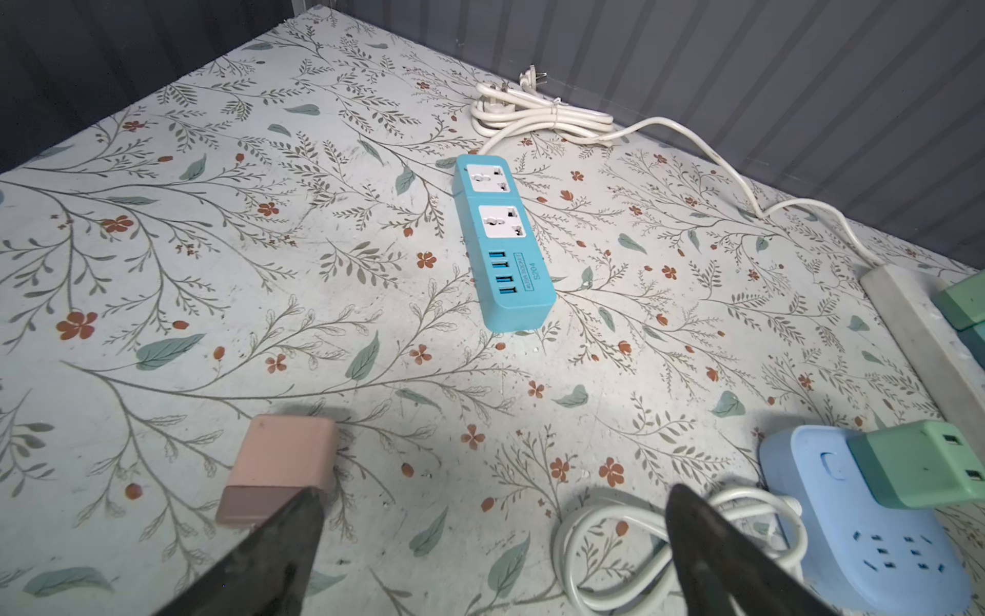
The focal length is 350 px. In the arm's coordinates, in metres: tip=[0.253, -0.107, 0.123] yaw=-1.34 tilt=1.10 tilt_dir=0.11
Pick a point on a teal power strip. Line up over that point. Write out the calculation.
Teal power strip: pixel (517, 296)
Spot straight below the gripper: (441, 540)
Offset right in the picture ≈ 0.040 m
Offset up in the picture ≈ 0.134 m
Picture right, in the arm's axes = (cos(yaw), sin(yaw)) = (cos(-1.34), sin(-1.34)) = (0.229, -0.973)
Picture up, in the arm's axes = (-sin(yaw), cos(yaw)) = (0.973, 0.229)
Move = offset right * picture right + offset up * picture up = 0.040 * (0.229, -0.973) + 0.134 * (0.973, 0.229) = (0.140, -0.008) m
Goal = tip + move = (0.253, -0.107) + (0.140, -0.008) = (0.393, -0.115) m
Length of the move = sqrt(0.140^2 + (-0.008)^2) = 0.140 m
Lined up before the move (within 0.02 m)? 0.140 >= 0.02, so no
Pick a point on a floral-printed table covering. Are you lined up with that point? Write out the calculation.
Floral-printed table covering: pixel (234, 262)
Spot straight below the gripper: (441, 540)
Offset right in the picture ≈ -0.158 m
Offset up in the picture ≈ 0.154 m
Picture right, in the arm's axes = (cos(yaw), sin(yaw)) = (cos(-1.34), sin(-1.34)) = (0.229, -0.973)
Picture up, in the arm's axes = (-sin(yaw), cos(yaw)) = (0.973, 0.229)
Move = offset right * picture right + offset up * picture up = -0.158 * (0.229, -0.973) + 0.154 * (0.973, 0.229) = (0.114, 0.189) m
Goal = tip + move = (0.253, -0.107) + (0.114, 0.189) = (0.367, 0.082) m
Length of the move = sqrt(0.114^2 + 0.189^2) = 0.221 m
Lined up (within 0.02 m)? 0.221 >= 0.02, so no
